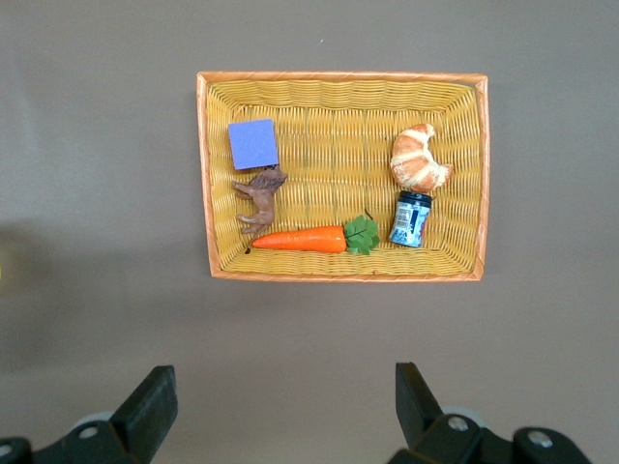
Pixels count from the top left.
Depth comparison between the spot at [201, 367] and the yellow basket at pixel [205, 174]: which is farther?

The spot at [201, 367]

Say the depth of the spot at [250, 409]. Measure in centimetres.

62.0 centimetres

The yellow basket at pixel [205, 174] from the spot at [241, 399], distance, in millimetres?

373 millimetres

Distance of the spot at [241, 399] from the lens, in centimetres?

61.7 centimetres

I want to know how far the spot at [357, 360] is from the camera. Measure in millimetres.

611 millimetres

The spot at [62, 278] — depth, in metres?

0.592 metres

